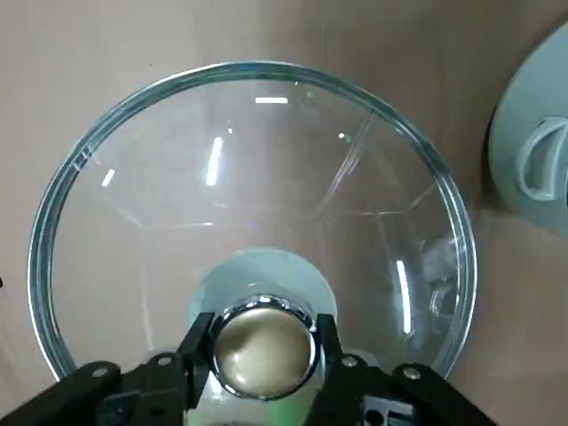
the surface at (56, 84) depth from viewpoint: 35.6 centimeters
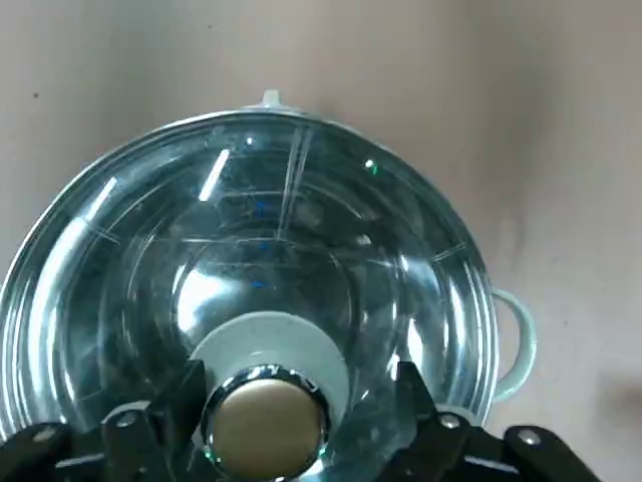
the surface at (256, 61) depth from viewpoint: 30.5 centimeters
